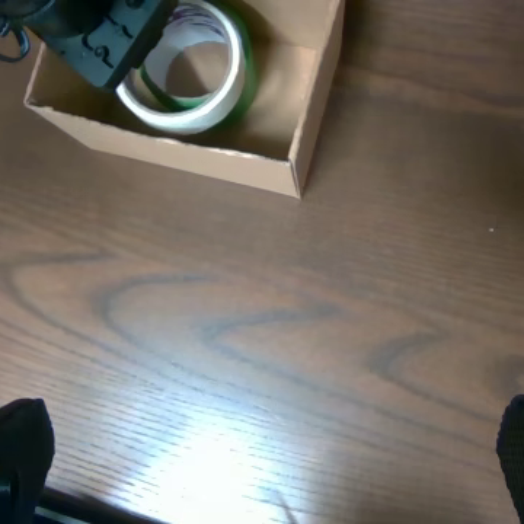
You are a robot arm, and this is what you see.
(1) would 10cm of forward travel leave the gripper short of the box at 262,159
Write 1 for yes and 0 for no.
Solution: 1
